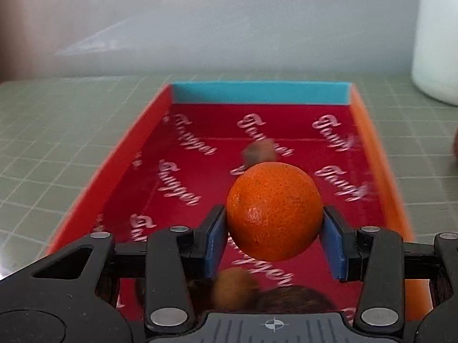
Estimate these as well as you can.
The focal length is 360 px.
In reality, the speckled orange at pixel x=273, y=211 is 3 centimeters wide.
From where the picture was taken, the speckled orange at pixel x=273, y=211 is about 12 centimeters away.
